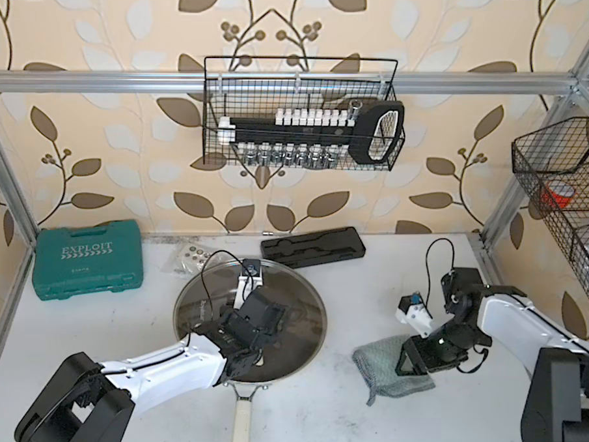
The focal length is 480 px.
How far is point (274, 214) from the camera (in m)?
1.215
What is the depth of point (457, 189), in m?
1.157
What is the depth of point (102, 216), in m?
1.216
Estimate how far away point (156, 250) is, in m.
1.204
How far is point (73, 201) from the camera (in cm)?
118.6
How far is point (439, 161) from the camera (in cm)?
109.7
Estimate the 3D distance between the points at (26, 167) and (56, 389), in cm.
77.6
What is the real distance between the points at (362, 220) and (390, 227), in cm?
8.2
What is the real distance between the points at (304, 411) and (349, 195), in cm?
54.2
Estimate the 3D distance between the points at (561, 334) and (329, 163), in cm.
48.5
